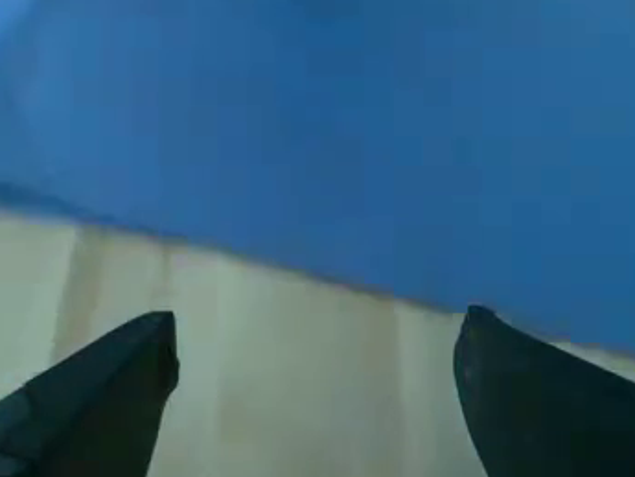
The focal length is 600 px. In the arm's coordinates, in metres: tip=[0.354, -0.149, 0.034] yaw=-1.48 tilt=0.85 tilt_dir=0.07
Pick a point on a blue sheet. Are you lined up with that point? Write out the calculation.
Blue sheet: pixel (494, 111)
Going straight down, the gripper lands at: (288, 403)
Offset right in the picture ~ 0.068 m
Offset up in the picture ~ 0.090 m
Picture right, in the arm's axes = (cos(yaw), sin(yaw)) = (cos(-1.48), sin(-1.48)) = (0.091, -0.996)
Picture up, in the arm's axes = (-sin(yaw), cos(yaw)) = (0.996, 0.091)
Move = offset right * picture right + offset up * picture up = 0.068 * (0.091, -0.996) + 0.090 * (0.996, 0.091) = (0.096, -0.060) m
Goal = tip + move = (0.354, -0.149) + (0.096, -0.060) = (0.450, -0.209) m
Distance to move = sqrt(0.096**2 + (-0.060)**2) = 0.113 m
Lined up (within 0.02 m)? 0.113 >= 0.02, so no
